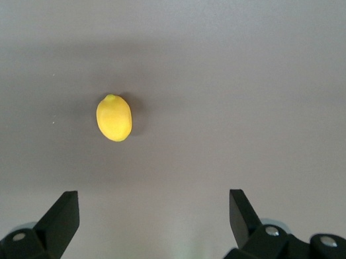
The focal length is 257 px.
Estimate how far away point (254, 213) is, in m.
0.120
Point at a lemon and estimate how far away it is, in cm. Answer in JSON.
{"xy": [114, 117], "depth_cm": 45.4}
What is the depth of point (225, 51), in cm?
47.2
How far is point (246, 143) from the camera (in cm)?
52.9
